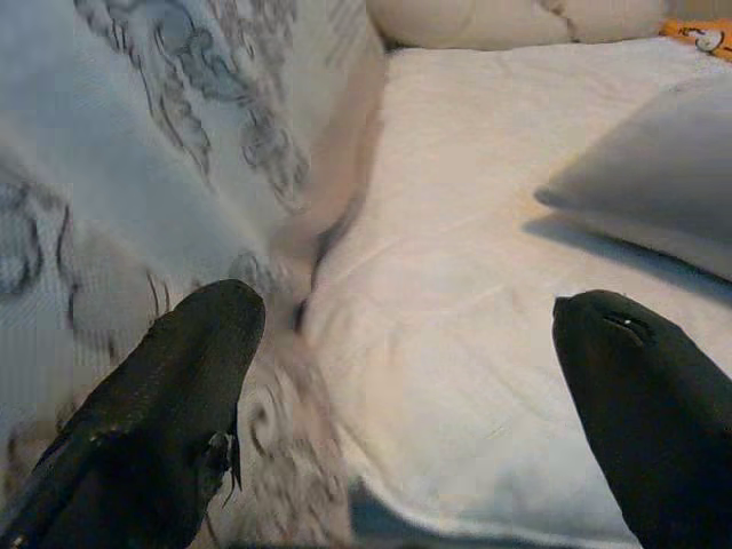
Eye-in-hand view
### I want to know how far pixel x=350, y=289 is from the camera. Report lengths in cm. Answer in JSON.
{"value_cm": 41.8}

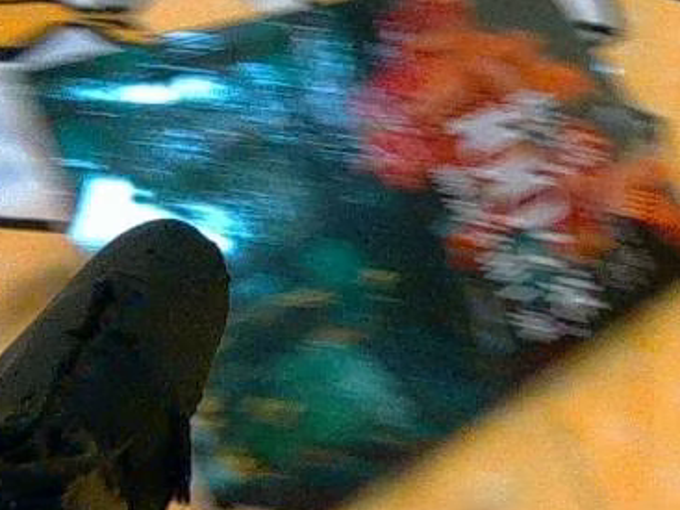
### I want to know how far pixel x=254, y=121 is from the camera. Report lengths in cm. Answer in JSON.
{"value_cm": 22.2}

